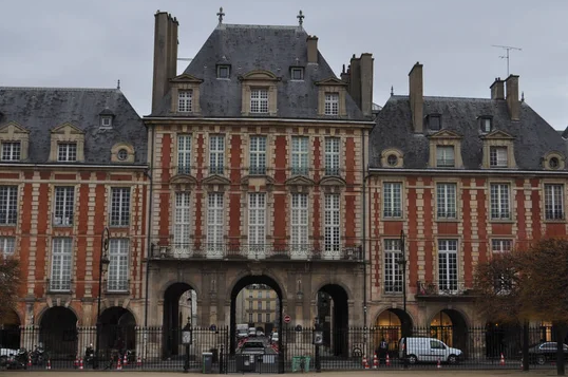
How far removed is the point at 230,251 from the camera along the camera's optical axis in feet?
136

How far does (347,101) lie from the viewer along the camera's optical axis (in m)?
43.5

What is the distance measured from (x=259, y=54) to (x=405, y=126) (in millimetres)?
8788

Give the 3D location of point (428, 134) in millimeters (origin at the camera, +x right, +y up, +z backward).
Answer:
(7648, 2857, -44678)

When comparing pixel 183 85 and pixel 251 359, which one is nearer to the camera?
pixel 251 359

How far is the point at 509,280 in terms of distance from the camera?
37.1 metres

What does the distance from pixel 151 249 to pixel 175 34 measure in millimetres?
11871

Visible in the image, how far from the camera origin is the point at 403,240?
38.4m

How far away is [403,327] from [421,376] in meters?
13.5

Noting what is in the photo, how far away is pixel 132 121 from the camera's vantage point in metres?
44.2

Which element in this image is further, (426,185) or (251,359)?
(426,185)

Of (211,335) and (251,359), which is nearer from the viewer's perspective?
(251,359)

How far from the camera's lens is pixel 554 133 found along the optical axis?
150 ft

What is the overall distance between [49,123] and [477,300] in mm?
23388

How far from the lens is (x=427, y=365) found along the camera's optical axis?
3707 cm

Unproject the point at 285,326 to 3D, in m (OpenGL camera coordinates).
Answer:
(0.08, -6.58, -40.01)

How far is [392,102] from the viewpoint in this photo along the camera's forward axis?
46302 mm

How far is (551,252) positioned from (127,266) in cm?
2053

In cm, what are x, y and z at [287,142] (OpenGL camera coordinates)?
(19, 234, -4255)

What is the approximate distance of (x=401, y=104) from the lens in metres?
46.3

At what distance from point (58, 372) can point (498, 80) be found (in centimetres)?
2902
